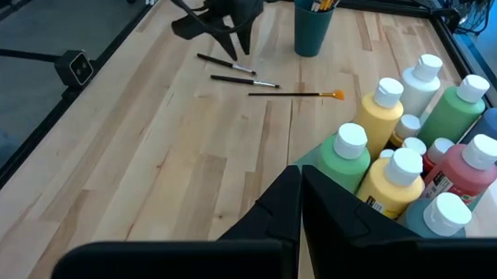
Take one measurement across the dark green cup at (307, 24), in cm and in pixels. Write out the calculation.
True size: about 6.6 cm
Edges: (295, 25), (329, 24)
Size in pixels = sqrt((329 - 295)^2 + (25 - 24)^2) = 34 px
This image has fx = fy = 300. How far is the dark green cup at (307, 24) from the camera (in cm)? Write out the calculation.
Distance = focal length * true size / size in pixels = 300 * 6.6 / 34 = 58.2 cm
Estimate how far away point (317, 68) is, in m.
0.608
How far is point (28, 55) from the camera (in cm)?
185.3
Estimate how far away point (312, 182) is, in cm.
8.9
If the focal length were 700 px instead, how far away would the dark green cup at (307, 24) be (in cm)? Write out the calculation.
Distance = focal length * true size / size in pixels = 700 * 6.6 / 34 = 135.9 cm
